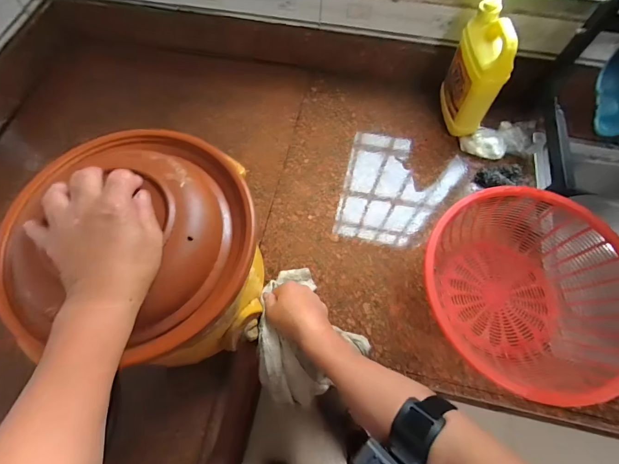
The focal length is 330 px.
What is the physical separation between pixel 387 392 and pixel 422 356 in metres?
0.198

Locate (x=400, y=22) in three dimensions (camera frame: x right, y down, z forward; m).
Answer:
(0.166, -0.385, 0.615)

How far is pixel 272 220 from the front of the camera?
0.582 meters

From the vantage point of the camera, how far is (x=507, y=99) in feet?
2.236

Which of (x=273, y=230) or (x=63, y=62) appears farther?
(x=63, y=62)

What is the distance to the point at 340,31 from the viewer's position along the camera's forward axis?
0.644 m

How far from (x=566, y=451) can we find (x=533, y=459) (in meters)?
0.152

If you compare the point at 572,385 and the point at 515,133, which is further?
the point at 515,133

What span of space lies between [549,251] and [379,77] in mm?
444

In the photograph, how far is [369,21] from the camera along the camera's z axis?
0.616 metres

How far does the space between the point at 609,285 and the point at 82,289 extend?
62.8cm

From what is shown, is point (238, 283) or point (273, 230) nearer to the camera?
point (238, 283)

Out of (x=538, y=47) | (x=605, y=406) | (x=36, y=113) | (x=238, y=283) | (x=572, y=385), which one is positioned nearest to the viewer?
(x=238, y=283)

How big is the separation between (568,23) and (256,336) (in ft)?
2.294

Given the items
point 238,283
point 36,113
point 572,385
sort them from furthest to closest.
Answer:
point 36,113, point 572,385, point 238,283

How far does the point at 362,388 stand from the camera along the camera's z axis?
33.5 cm

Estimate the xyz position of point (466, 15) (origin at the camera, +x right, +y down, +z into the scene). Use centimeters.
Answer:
(26.6, -37.0, 57.7)

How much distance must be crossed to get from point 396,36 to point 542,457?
179.6 cm

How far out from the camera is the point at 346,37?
2.154 ft

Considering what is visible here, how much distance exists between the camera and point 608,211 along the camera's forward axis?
2.642ft

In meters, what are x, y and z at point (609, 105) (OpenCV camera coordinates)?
(0.392, -0.166, 0.450)

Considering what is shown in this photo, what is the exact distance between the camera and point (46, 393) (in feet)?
0.662

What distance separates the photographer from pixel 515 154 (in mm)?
615
